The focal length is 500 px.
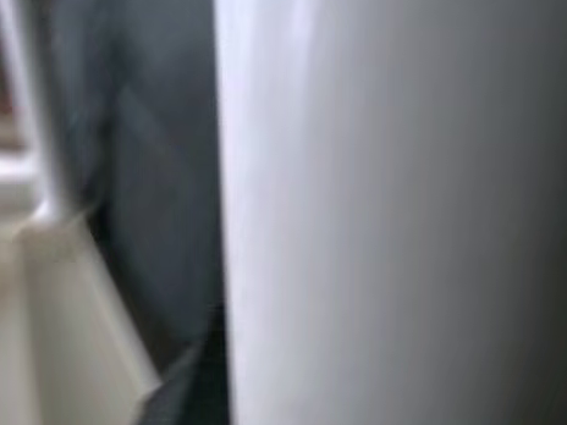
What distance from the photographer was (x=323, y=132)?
5.1cm

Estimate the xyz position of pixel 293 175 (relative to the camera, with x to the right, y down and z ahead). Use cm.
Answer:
(0.1, -0.4, 5.4)

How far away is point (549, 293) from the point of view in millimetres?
52

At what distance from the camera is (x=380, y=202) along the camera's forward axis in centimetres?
5.1

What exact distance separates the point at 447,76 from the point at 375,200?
1.4 cm

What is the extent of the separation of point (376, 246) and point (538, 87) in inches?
0.89

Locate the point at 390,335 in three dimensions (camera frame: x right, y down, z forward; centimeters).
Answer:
(1.2, 1.3, 5.3)

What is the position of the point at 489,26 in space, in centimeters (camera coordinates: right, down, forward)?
(2.0, -1.8, 4.8)

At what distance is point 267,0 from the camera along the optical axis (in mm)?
53

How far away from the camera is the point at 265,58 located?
0.05 meters

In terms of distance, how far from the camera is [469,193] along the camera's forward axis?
0.05 metres

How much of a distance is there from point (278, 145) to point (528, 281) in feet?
0.10

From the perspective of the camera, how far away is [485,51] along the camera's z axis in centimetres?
4.8

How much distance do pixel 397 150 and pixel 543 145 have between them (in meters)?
0.01

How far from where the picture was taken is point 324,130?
51 millimetres

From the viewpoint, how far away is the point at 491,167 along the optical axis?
0.05m

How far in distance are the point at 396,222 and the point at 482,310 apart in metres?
0.01
